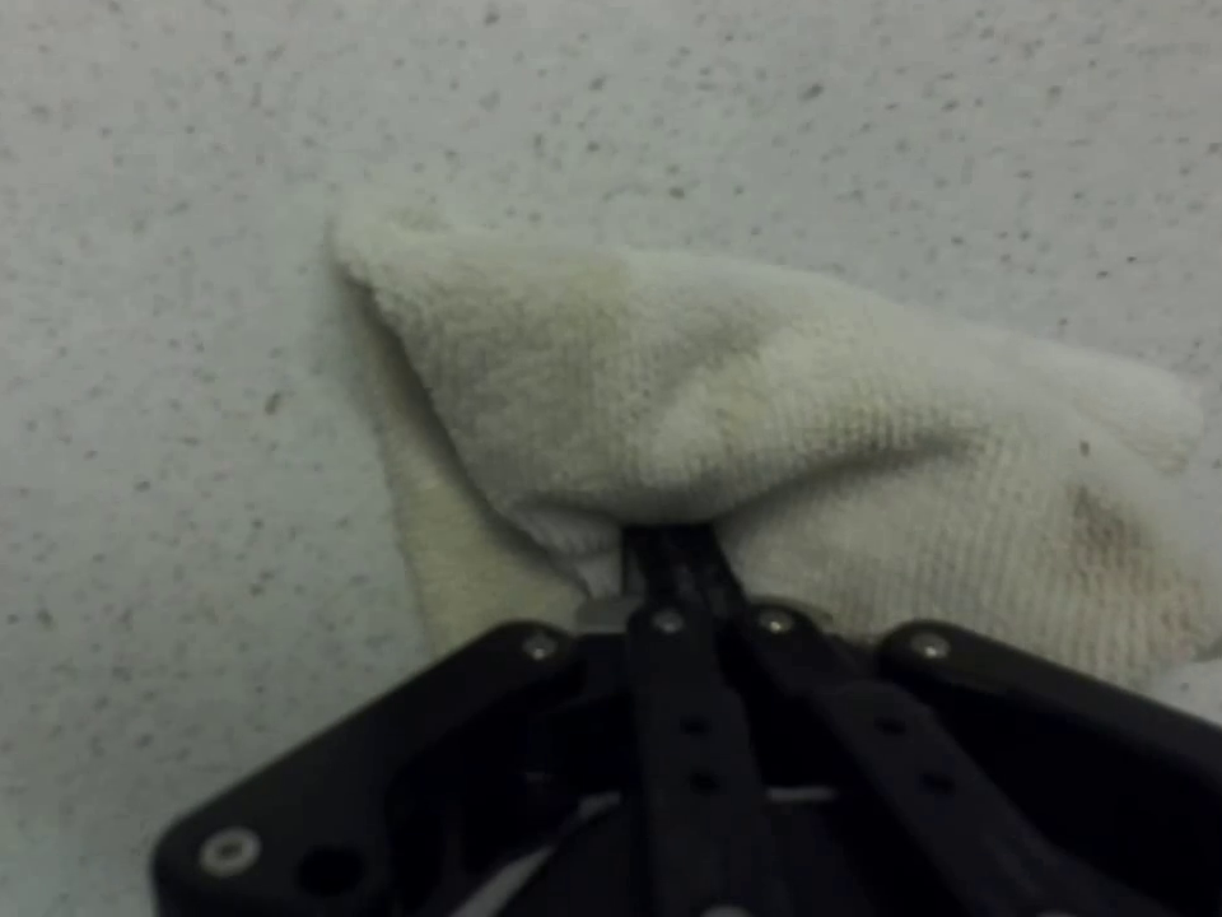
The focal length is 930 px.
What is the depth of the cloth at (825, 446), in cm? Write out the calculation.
Physical size ≈ 13.7 cm
Edge pixels: (372, 424), (1187, 464)
Size in pixels = √((1187 − 372)² + (464 − 424)²) = 816 px
Depth = focal length × physical size ÷ size in pixels = 930 × 13.7 ÷ 816 = 15.6 cm
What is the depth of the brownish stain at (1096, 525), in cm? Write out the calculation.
Physical size ≈ 1.2 cm
Edge pixels: (1072, 510), (1134, 549)
Size in pixels = √((1134 − 1072)² + (549 − 510)²) = 73 px
Depth = focal length × physical size ÷ size in pixels = 930 × 1.2 ÷ 73 = 15.3 cm
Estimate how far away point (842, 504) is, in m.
0.15
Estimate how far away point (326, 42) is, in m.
0.16
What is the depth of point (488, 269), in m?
0.15
